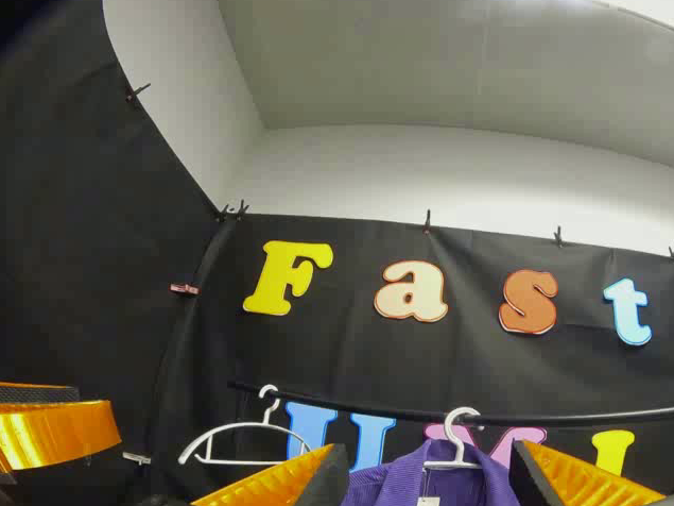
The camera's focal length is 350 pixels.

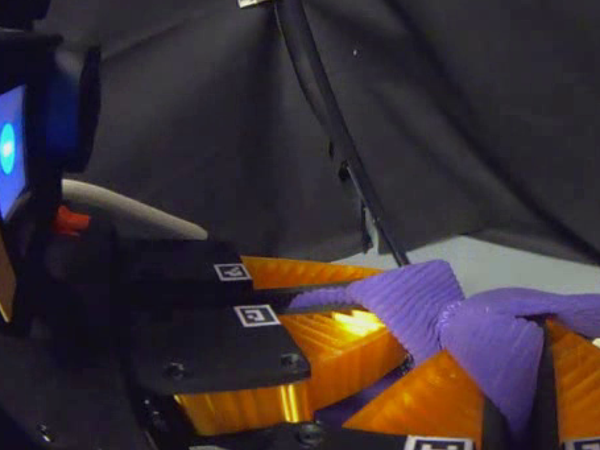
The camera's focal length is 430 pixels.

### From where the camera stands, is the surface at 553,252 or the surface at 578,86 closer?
surface at 578,86

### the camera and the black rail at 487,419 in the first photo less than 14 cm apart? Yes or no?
No

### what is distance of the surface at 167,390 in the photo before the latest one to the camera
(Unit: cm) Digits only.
87.7

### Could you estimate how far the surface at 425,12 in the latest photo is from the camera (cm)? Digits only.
53.3

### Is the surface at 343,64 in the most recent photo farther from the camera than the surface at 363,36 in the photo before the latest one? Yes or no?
No

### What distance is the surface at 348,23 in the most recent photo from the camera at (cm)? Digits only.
66.9

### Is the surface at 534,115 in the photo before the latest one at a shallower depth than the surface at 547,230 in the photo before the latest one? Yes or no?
No

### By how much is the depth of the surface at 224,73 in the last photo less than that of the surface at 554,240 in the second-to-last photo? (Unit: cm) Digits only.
18.4

